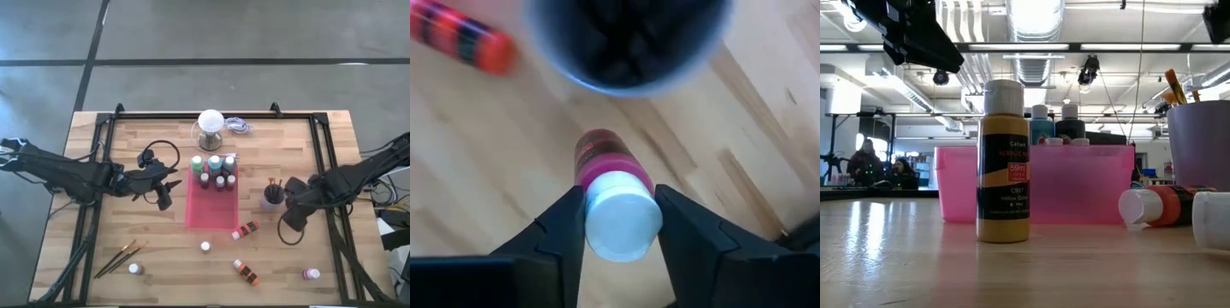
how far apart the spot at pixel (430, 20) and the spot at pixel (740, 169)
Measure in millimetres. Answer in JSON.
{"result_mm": 264}
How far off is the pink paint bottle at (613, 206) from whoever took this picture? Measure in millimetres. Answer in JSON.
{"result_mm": 89}
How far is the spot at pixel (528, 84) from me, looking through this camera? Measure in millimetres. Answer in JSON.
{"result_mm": 227}
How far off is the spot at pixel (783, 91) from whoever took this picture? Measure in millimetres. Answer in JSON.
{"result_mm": 225}
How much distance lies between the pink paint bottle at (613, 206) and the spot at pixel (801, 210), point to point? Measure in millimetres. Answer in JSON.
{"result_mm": 225}
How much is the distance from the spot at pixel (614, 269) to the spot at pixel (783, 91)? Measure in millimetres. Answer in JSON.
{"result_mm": 210}
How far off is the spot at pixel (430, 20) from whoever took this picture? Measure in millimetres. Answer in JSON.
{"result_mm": 187}
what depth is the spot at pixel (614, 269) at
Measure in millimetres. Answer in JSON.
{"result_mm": 262}
